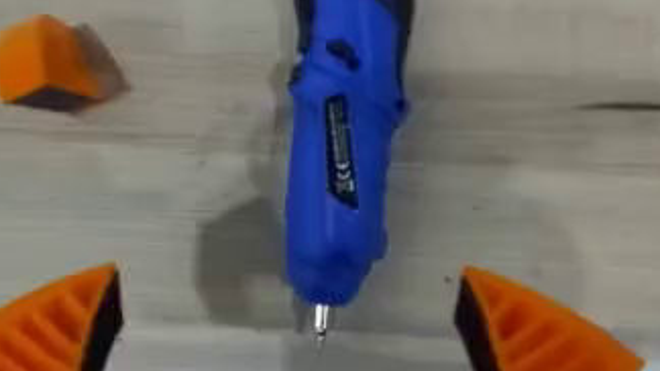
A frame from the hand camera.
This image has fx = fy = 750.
Query: depth from camera for the screwdriver near [341, 98]
Result: roughly 33.3 centimetres
Query: The surface at [369, 367] — depth?
Result: roughly 38.3 centimetres
Query: What's the distance to the surface at [451, 245] from the camera position?
Result: roughly 38.2 centimetres
Query: Does the surface at [426, 125] lie beyond 60 centimetres of the camera? True or false?
Result: false
Query: At what distance from the camera does the surface at [178, 347] appear?
Result: roughly 37.8 centimetres
Query: Report the point-to-point distance between the screwdriver near [341, 98] and the surface at [451, 245].
Result: roughly 10.1 centimetres
